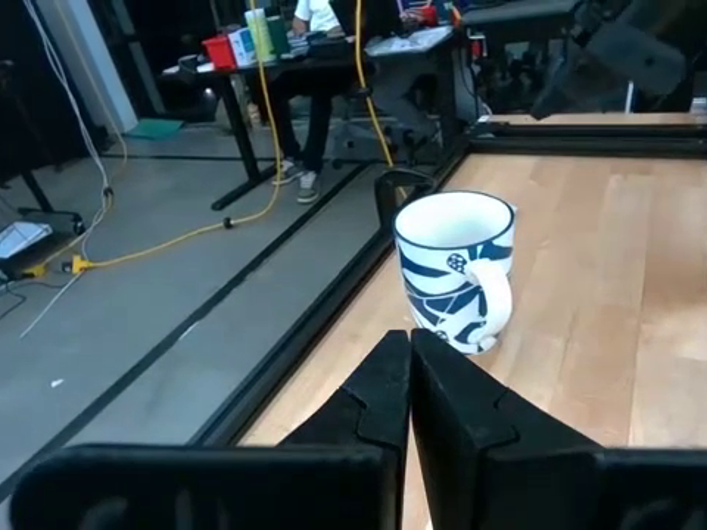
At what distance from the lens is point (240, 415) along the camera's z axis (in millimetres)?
343

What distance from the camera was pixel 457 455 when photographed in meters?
0.070

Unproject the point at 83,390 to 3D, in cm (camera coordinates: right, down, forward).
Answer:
(-100.1, 46.7, 177.8)

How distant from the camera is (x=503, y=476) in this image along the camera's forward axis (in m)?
0.055

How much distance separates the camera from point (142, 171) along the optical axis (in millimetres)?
3918

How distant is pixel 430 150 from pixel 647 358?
2746 mm

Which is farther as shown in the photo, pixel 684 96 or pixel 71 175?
pixel 71 175

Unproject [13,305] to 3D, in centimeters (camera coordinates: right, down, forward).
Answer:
(-172.4, 20.6, 244.8)

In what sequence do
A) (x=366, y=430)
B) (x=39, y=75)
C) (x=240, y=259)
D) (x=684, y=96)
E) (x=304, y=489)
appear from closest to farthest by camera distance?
(x=304, y=489)
(x=366, y=430)
(x=684, y=96)
(x=240, y=259)
(x=39, y=75)

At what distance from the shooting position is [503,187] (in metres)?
0.606

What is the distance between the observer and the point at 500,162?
672 mm

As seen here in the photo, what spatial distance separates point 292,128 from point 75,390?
6.141ft

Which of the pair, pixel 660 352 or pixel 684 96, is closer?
pixel 660 352

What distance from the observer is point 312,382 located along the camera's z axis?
37.7cm

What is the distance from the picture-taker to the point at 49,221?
122.99 inches

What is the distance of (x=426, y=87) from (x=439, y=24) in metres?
0.596

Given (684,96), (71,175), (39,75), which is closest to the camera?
(684,96)

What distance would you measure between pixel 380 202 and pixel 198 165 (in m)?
3.481

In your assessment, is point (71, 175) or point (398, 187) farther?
point (71, 175)

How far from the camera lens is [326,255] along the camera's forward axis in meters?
2.278

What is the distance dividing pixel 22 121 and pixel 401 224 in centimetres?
415.0

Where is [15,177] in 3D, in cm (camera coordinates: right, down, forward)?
(-263.6, -68.4, 376.8)

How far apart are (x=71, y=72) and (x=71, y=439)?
3729mm
